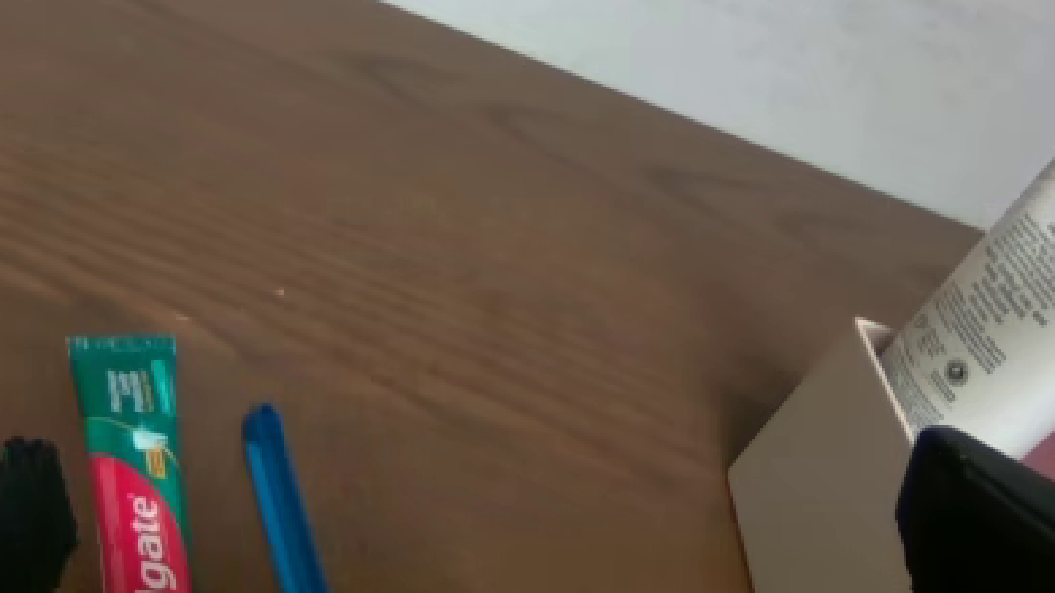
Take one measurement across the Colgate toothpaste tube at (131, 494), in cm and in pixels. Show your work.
True size: about 2.3 cm
Edge pixels: (95, 497), (181, 491)
Apparent size = sqrt((181 - 95)^2 + (497 - 491)^2) = 86 px
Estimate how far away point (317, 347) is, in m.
0.335
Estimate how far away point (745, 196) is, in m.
0.581
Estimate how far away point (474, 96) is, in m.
0.550
